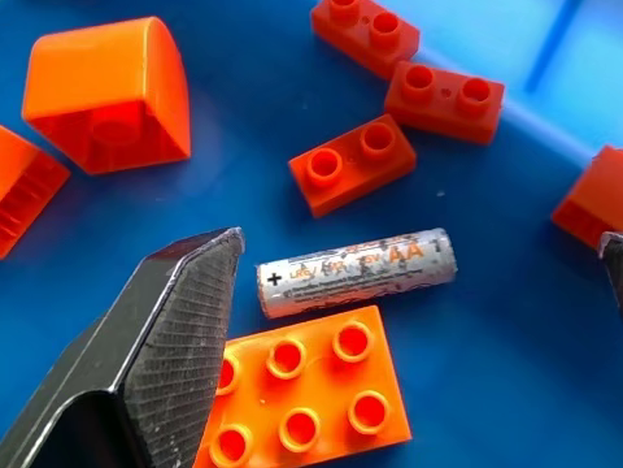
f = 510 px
Input: At what distance from the camera does pixel (357,372) appear?
(A) 11.9 centimeters
(B) 25.5 centimeters
(C) 5.5 centimeters
(D) 54.6 centimeters
Output: (A)
Input: For this image, is pixel (168,436) less than 3 centimeters away from the camera?
(A) No
(B) Yes
Output: (A)
Input: How far does the camera sit from pixel (72,113)?
(A) 7.7 centimeters
(B) 12.7 centimeters
Output: (B)
